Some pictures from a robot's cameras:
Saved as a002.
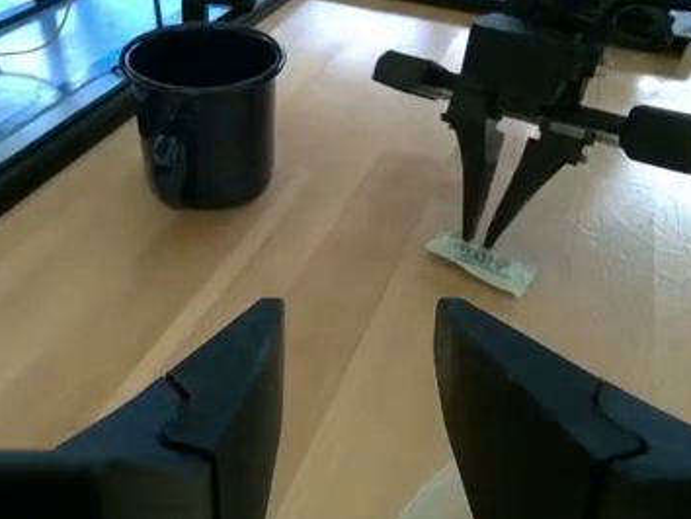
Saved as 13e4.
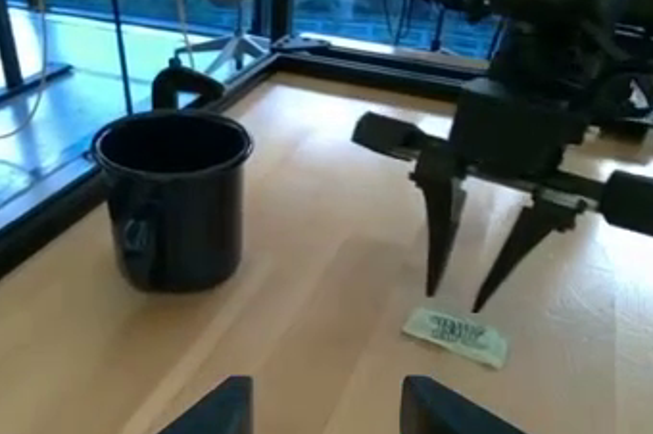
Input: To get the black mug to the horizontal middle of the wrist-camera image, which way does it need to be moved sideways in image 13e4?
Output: right
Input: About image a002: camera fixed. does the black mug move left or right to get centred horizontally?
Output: right
